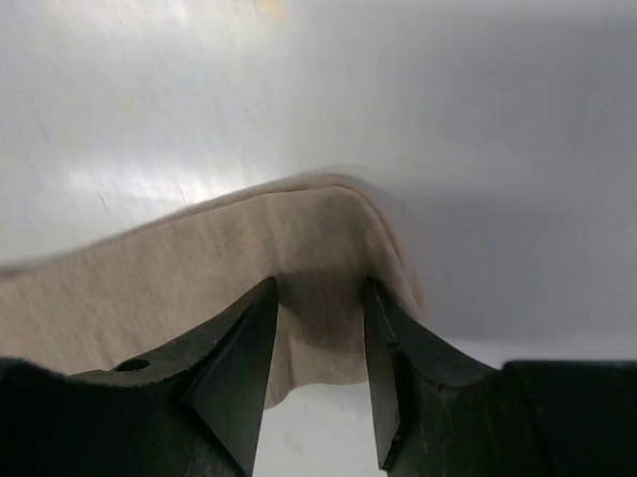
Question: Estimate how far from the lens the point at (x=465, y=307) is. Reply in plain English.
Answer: It's roughly 0.155 m from the lens.

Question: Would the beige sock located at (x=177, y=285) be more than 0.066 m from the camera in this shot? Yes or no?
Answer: yes

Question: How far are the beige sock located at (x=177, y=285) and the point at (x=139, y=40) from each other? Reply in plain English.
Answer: Somewhere around 0.084 m.

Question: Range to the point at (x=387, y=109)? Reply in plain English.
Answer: 0.130 m or so.

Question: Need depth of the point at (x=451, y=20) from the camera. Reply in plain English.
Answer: It's about 0.119 m away.

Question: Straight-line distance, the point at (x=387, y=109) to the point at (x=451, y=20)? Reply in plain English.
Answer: It's about 0.030 m.

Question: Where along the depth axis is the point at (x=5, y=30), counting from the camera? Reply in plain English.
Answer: That's 0.133 m.

